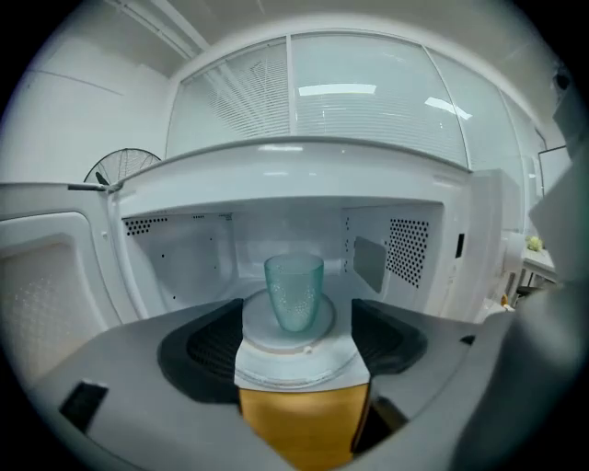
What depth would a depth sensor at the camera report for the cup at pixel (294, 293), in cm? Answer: 15.5 centimetres.
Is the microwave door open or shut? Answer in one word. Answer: Open
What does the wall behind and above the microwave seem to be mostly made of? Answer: It seems to be made of glass panels with blinds behind them.
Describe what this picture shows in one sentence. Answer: A wide-angle view from a gripper shows a translucent teal cup standing inside a white microwave, with windows and blinds behind it.
